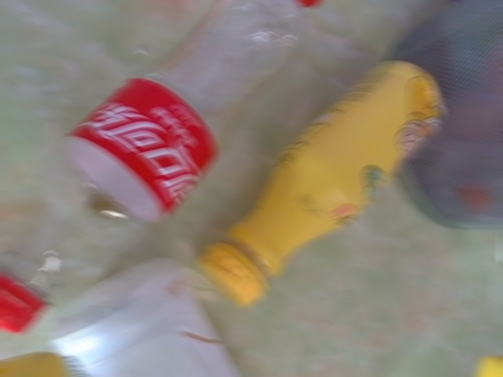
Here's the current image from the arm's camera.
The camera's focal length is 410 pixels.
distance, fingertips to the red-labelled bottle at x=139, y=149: 12.9cm
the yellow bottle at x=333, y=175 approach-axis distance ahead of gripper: 17.0cm
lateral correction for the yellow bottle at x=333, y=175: right
